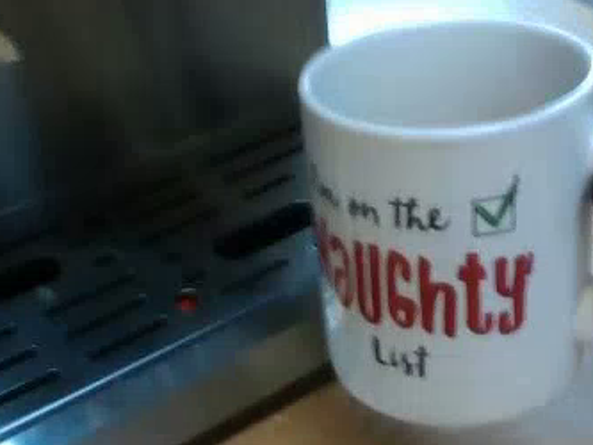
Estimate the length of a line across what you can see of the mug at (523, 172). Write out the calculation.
Actual size ≈ 11.1 cm
Endpoints: (507, 22), (549, 399)
Apparent size = sqrt((549 - 507)^2 + (399 - 22)^2) = 379 px
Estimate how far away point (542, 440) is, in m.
0.452
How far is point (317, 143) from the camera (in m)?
0.285
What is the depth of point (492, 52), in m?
0.321
